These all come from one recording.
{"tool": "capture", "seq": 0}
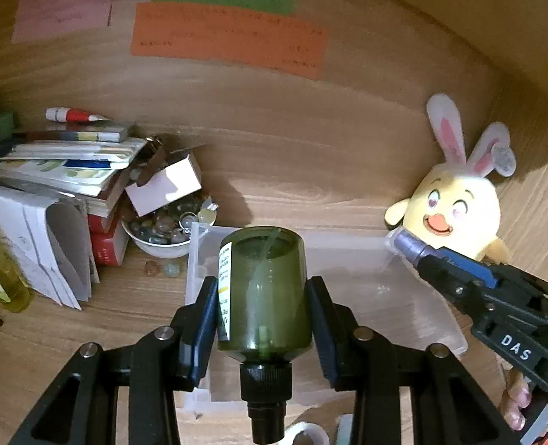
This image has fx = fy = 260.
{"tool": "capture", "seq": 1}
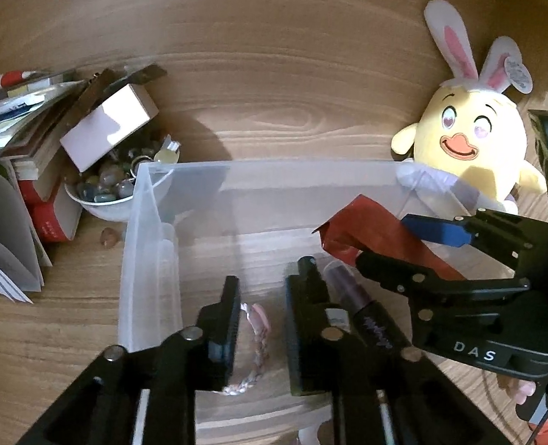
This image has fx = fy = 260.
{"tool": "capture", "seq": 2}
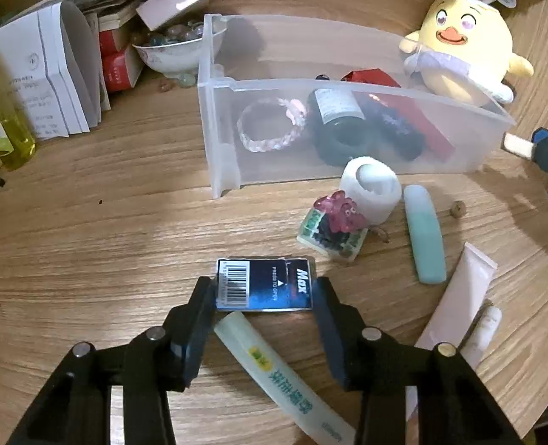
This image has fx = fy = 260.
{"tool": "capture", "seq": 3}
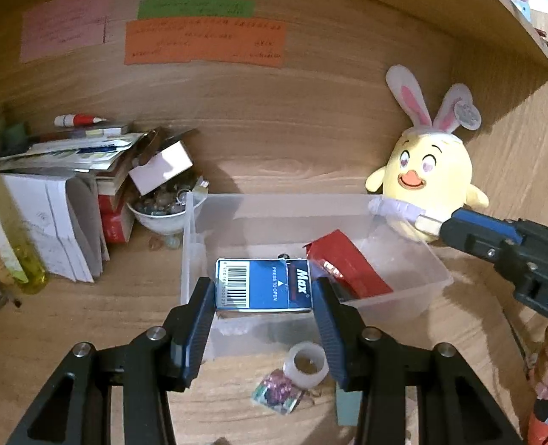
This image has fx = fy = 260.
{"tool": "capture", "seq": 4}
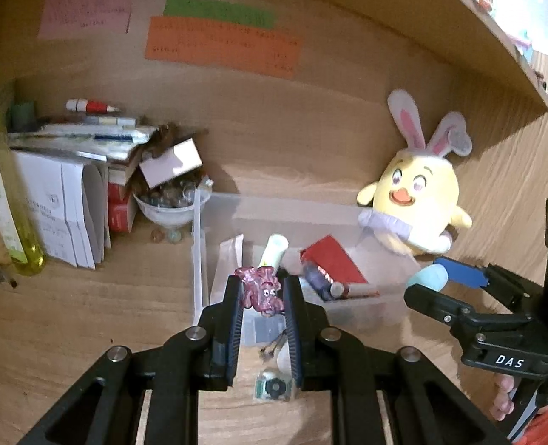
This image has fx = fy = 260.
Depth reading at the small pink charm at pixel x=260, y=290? 0.13 m
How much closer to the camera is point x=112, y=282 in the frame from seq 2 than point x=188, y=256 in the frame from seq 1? 0.08 m
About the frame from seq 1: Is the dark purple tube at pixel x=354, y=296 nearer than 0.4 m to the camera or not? yes
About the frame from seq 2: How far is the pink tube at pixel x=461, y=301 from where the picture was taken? 0.12 m
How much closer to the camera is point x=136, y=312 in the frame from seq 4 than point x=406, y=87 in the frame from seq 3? 0.10 m
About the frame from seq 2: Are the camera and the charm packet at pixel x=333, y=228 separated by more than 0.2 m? no
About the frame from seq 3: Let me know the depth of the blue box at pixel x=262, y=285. 0.12 m
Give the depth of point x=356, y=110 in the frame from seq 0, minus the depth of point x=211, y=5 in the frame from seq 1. 0.13 m
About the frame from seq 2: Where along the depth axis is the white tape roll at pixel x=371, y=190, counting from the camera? 0.15 m
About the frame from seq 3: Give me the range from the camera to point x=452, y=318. 0.27 m
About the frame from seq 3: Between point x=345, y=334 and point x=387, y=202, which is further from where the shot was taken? point x=387, y=202
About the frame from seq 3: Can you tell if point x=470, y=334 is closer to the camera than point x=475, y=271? yes
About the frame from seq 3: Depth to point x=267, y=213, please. 0.31 m
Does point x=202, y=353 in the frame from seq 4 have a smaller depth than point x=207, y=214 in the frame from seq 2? yes
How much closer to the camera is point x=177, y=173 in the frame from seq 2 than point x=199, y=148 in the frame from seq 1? 0.10 m
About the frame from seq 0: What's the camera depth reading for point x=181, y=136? 0.28 m
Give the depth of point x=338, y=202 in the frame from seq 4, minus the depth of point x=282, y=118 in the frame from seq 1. 0.21 m
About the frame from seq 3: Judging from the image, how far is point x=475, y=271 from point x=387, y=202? 0.22 m
